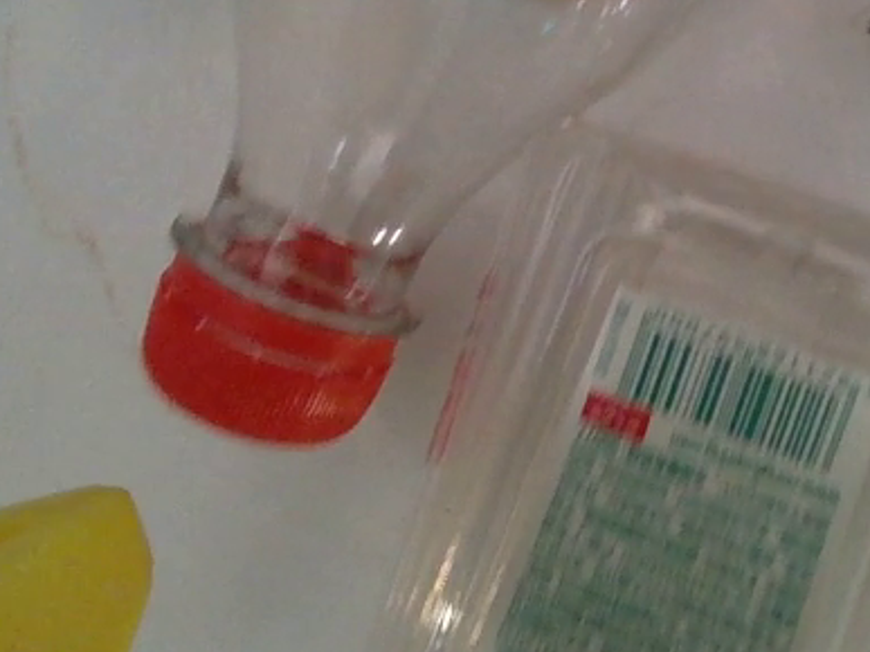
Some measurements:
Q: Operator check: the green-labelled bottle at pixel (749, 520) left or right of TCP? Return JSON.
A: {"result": "right"}
